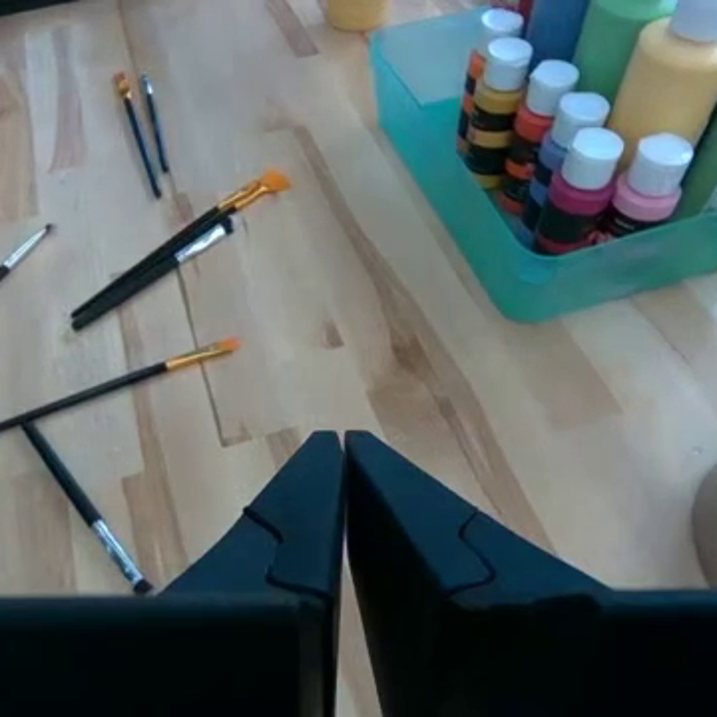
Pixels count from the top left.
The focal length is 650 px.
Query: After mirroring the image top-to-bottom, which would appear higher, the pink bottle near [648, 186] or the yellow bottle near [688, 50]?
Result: the pink bottle
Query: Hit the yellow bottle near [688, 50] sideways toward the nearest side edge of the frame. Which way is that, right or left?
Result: right
